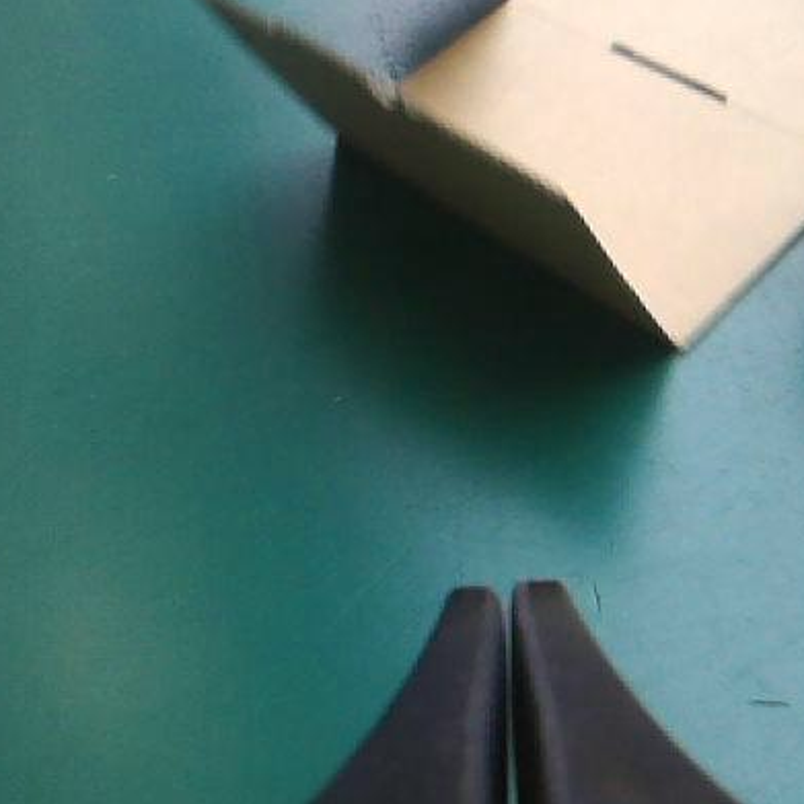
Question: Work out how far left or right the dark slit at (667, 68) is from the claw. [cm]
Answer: Right: 7.2 cm.

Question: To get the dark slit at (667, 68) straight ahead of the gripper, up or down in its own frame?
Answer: Up.

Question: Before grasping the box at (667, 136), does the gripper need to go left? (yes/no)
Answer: No.

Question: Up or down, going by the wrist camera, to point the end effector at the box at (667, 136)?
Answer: Up.

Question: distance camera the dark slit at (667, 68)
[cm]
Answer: 41.4 cm.

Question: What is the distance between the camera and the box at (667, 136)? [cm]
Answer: 39.0 cm.

